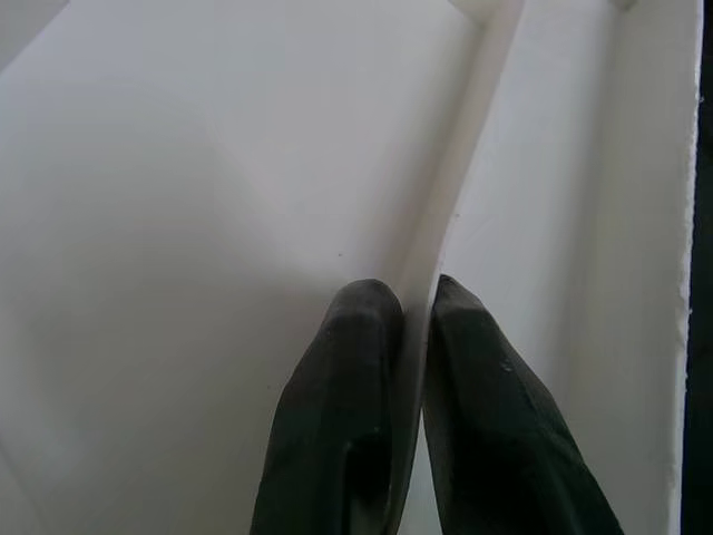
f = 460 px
### the depth at the point at (x=201, y=161), in cm? Tell me briefly.
The point at (x=201, y=161) sits about 13.1 cm away.

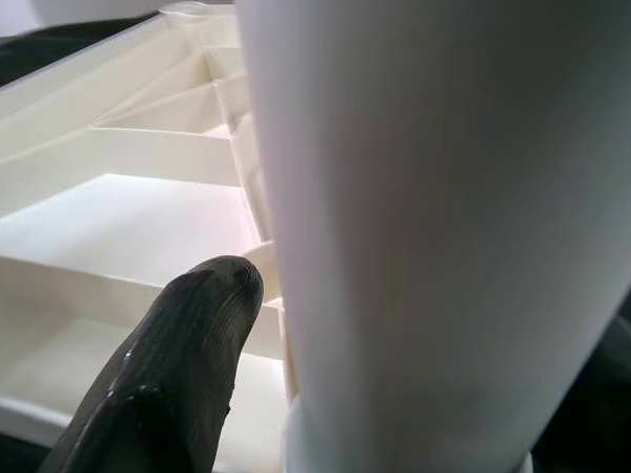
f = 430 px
### the depth at the point at (x=337, y=27), in cm? Tell me briefly.
The point at (x=337, y=27) sits about 7.1 cm away.

